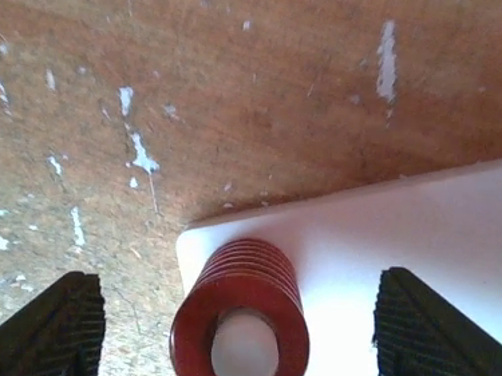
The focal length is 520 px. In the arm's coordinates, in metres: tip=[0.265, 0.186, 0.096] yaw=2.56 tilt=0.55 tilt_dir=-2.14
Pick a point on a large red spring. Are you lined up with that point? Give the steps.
Large red spring: pixel (237, 331)
Spot straight below the gripper: (241, 277)
Offset right in the image: about -0.001 m
Offset up in the image: about -0.009 m
Image right, in the arm's axes = (cos(yaw), sin(yaw)) = (cos(2.56), sin(2.56)) = (-0.836, 0.549)
Image up, in the arm's axes = (-sin(yaw), cos(yaw)) = (-0.549, -0.836)
Move = offset right * image right + offset up * image up = -0.001 * (-0.836, 0.549) + (-0.009) * (-0.549, -0.836) = (0.006, 0.007) m
Goal = tip + move = (0.265, 0.186) + (0.006, 0.007) = (0.271, 0.193) m
Distance to move = sqrt(0.006^2 + 0.007^2) = 0.009 m
Lined up (within 0.02 m)? 0.009 < 0.02, so yes
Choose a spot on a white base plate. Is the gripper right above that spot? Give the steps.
White base plate: pixel (494, 234)
Spot straight below the gripper: (241, 277)
Offset right in the image: about 0.077 m
Offset up in the image: about 0.001 m
Image right, in the arm's axes = (cos(yaw), sin(yaw)) = (cos(2.56), sin(2.56)) = (-0.836, 0.549)
Image up, in the arm's axes = (-sin(yaw), cos(yaw)) = (-0.549, -0.836)
Move = offset right * image right + offset up * image up = 0.077 * (-0.836, 0.549) + 0.001 * (-0.549, -0.836) = (-0.065, 0.041) m
Goal = tip + move = (0.265, 0.186) + (-0.065, 0.041) = (0.200, 0.227) m
Distance to move = sqrt((-0.065)^2 + 0.041^2) = 0.077 m
Lined up (within 0.02 m)? 0.077 >= 0.02, so no
